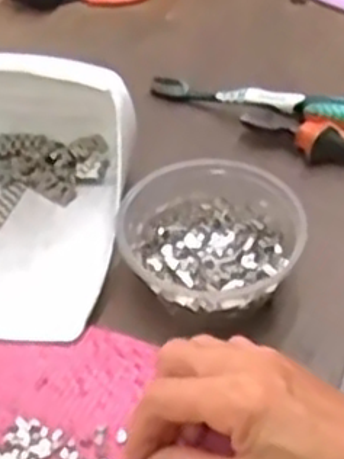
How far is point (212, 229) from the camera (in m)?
0.507
